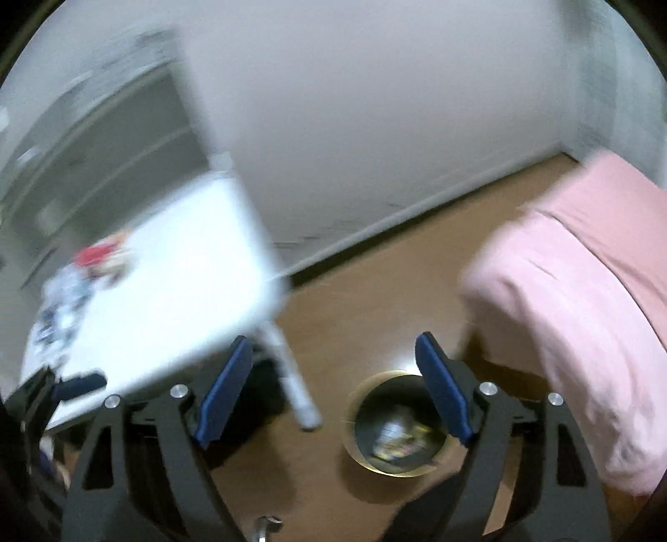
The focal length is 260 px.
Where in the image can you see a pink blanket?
(584, 271)

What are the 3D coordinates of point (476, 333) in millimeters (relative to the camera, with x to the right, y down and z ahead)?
(519, 221, 841)

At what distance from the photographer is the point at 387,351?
2.847 feet

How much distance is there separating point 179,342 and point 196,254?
0.134 metres

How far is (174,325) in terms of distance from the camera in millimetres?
238

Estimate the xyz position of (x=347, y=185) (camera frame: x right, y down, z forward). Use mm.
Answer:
(42, -332, 929)

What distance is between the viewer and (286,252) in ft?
3.230

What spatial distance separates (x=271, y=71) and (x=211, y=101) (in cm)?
18.4

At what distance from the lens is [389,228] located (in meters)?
1.178

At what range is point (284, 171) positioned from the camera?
2.539 ft

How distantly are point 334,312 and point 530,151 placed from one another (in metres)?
1.949

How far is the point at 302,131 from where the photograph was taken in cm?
70.8

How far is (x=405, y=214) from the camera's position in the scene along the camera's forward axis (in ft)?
3.846

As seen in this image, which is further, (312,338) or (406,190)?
(406,190)

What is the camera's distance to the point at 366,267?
1132mm

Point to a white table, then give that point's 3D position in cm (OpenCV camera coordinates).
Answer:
[167, 300], at (-20.7, 3.3, 26.6)

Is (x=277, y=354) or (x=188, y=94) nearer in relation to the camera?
(x=188, y=94)

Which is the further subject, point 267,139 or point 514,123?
point 514,123

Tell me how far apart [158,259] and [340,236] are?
811mm
